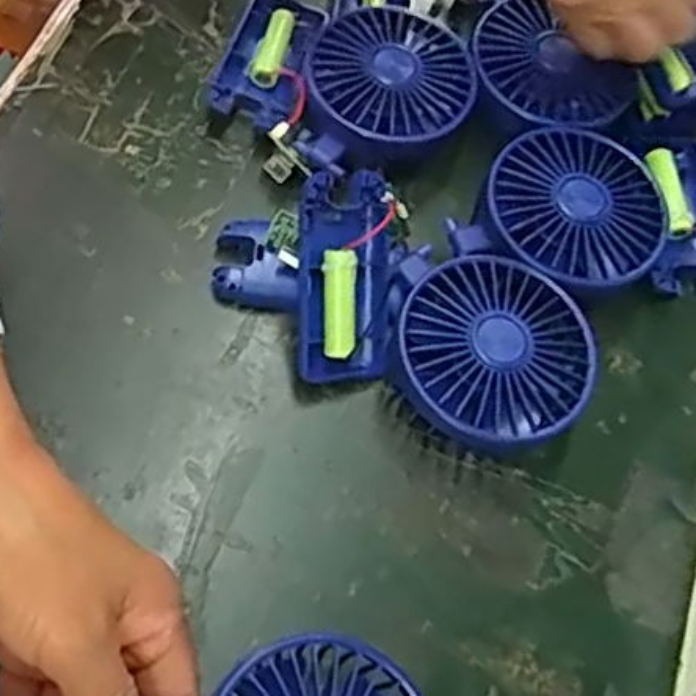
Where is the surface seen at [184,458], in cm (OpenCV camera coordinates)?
(-7.4, 4.9, 40.1)

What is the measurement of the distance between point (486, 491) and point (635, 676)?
0.093 meters

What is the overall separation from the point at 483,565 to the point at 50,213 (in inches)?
10.43

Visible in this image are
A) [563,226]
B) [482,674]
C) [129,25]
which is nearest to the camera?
[482,674]

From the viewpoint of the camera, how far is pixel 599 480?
0.432 meters

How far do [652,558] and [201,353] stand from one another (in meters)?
0.221

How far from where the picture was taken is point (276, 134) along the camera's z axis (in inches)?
17.64

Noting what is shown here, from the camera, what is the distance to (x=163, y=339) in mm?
422

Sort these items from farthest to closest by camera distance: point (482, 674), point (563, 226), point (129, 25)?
point (129, 25), point (563, 226), point (482, 674)

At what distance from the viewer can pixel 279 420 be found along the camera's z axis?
1.368 ft

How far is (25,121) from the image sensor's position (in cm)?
45.4

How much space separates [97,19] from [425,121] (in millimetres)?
199

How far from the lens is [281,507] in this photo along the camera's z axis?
401 millimetres

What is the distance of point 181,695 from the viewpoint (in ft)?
1.116

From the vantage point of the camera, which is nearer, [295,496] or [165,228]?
[295,496]

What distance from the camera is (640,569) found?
1.368 feet

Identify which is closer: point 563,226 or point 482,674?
point 482,674

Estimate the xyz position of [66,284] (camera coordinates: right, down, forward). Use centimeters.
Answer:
(-13.8, -3.1, 42.5)

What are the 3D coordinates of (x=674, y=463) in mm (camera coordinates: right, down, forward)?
(149, 52, 439)

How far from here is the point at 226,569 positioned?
0.384m

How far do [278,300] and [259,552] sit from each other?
0.390 feet

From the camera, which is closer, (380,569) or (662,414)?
(380,569)

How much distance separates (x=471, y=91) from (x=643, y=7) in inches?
3.42
